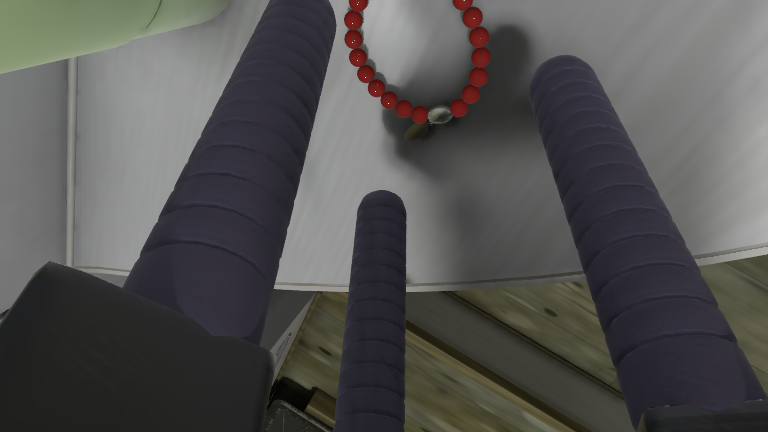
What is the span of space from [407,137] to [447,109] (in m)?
0.020

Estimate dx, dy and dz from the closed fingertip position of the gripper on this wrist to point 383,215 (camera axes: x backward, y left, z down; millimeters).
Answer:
(-10, 9, 33)

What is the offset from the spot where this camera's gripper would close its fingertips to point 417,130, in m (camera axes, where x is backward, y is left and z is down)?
(-0.042, -0.004, 0.000)

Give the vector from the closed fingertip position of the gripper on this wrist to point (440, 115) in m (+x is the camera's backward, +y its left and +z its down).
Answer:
(-0.034, -0.012, -0.004)

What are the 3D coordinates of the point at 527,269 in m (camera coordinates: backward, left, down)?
(-0.195, -0.060, 0.023)

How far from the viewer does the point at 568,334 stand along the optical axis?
43.33 inches

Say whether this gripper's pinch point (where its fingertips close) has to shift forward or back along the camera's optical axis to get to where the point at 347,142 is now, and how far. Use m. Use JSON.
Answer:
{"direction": "forward", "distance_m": 0.060}

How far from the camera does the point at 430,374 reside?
104.7 centimetres

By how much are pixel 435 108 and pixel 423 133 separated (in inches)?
0.45

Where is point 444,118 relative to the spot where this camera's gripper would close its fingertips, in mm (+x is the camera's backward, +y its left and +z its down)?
(-35, -13, -3)

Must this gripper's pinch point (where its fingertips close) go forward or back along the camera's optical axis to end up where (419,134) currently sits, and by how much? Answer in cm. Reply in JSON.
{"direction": "forward", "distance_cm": 4.3}

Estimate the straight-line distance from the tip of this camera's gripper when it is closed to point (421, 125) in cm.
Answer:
4.1

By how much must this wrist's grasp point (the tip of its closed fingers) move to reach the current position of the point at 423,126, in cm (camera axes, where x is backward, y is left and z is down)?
(-4.1, -0.6, -0.1)

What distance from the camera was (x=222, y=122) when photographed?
71 millimetres

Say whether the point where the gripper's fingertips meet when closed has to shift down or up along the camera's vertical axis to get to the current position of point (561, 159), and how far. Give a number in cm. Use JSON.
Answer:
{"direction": "down", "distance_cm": 2.1}

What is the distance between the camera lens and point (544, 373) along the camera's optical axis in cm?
108.2

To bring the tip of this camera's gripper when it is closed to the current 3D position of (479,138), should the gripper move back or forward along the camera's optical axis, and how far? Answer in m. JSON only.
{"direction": "forward", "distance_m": 0.040}

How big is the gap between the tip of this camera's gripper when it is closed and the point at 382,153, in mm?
58

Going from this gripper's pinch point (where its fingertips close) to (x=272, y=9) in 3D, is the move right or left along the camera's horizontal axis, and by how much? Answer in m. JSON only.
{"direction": "left", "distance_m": 0.033}
